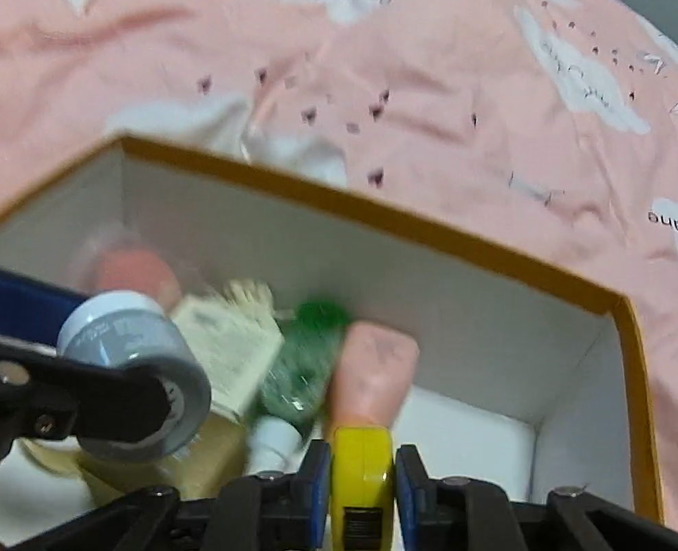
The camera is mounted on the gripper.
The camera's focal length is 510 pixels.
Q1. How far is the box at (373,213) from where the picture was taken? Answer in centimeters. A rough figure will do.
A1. 26

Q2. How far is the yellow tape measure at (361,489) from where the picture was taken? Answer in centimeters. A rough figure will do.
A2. 12

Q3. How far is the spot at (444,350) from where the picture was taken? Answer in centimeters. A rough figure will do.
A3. 29

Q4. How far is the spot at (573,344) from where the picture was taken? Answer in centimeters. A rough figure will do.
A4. 26

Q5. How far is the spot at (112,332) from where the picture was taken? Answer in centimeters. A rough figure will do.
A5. 12

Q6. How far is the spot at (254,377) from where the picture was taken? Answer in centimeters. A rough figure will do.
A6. 27

